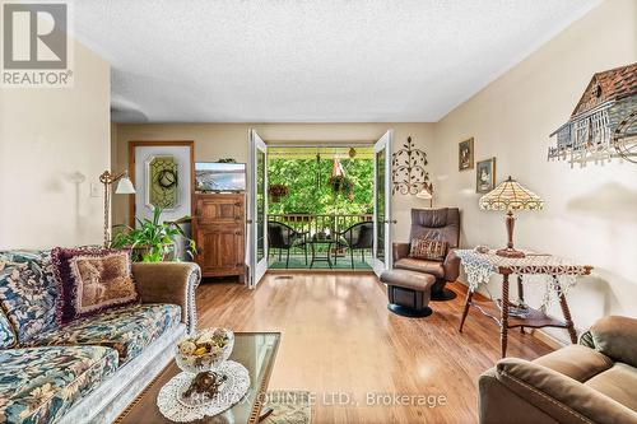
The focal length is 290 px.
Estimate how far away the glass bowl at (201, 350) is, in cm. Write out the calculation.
Opposite edges: (176, 349), (232, 349)
Actual size ≈ 23.3 cm
Apparent size = 232 - 176 = 56 px
Distance = focal length × actual size / apparent size = 290 × 23.3 / 56 = 120.7 cm
